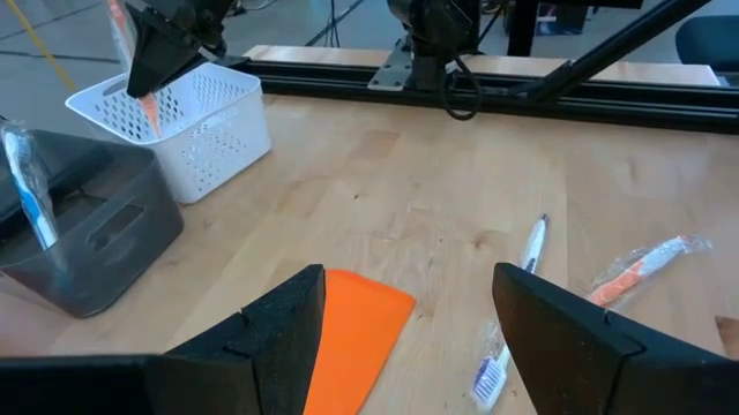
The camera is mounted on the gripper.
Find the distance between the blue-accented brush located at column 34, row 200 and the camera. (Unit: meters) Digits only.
0.343
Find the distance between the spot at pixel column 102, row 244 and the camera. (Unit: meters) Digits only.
0.287
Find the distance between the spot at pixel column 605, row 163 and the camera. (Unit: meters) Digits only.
0.385
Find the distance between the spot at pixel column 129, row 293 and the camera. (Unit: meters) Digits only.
0.321
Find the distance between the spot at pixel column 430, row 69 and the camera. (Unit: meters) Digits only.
0.477
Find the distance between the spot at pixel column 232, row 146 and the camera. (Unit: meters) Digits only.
0.402
